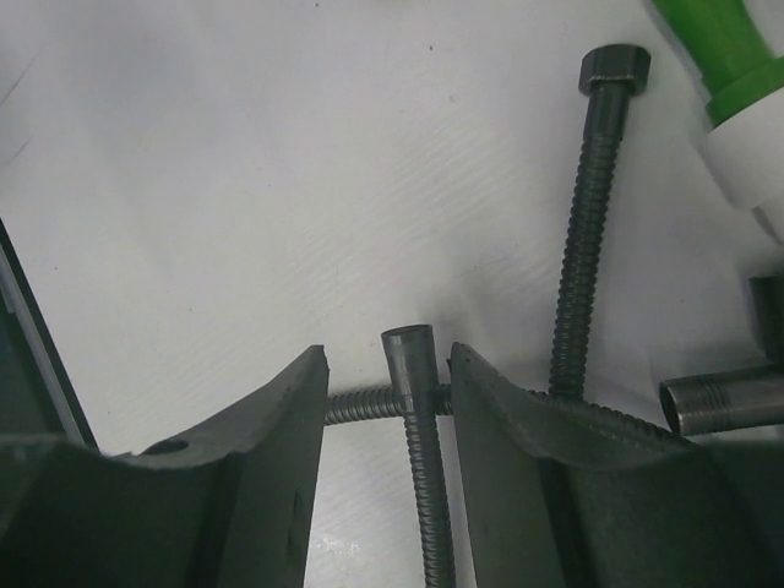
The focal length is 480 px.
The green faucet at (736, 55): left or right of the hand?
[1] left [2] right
2
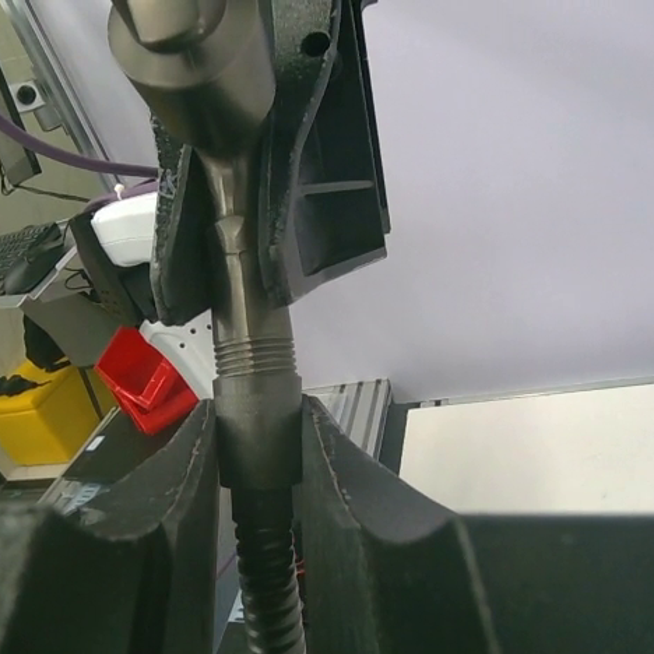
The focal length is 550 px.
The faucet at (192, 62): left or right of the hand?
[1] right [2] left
2
